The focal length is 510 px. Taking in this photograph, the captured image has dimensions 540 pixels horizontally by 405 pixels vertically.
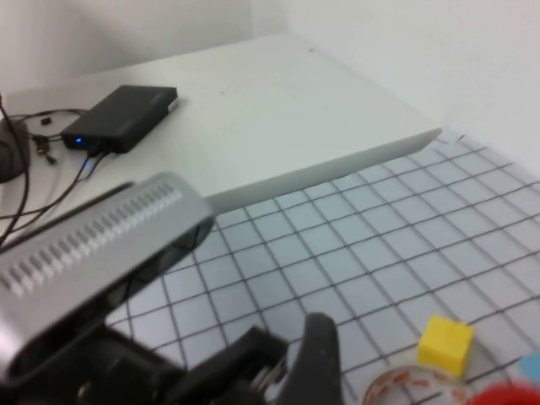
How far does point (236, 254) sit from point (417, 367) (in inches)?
9.36

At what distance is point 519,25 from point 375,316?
38.5 centimetres

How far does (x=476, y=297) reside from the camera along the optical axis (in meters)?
0.50

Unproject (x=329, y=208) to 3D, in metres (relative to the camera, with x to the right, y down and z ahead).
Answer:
(0.082, 0.002, 0.633)

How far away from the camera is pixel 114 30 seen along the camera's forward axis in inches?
42.85

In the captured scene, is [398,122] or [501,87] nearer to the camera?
[501,87]

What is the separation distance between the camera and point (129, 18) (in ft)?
3.57

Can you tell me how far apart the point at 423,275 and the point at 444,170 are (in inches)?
8.06

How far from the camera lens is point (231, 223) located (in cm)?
62.8

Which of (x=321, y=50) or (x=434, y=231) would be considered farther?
(x=321, y=50)

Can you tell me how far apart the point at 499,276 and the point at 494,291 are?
2.4 cm

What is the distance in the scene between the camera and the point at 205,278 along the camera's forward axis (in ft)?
1.81

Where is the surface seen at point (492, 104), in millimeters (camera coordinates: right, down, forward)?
(300, -136, 675)

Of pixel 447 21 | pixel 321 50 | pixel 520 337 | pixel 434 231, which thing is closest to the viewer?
pixel 520 337

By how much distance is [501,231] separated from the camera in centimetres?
57.1

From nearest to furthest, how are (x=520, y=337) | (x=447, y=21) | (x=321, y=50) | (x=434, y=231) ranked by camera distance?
(x=520, y=337) < (x=434, y=231) < (x=447, y=21) < (x=321, y=50)

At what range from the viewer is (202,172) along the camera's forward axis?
0.71 meters

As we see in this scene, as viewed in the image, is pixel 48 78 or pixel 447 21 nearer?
pixel 447 21

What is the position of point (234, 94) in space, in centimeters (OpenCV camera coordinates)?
(-5.3, -20.2, 91.7)

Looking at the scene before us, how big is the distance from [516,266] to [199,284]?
32.8 cm

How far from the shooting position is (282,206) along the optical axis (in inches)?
25.50

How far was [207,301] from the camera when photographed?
20.59 inches

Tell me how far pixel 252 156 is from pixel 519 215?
353 millimetres
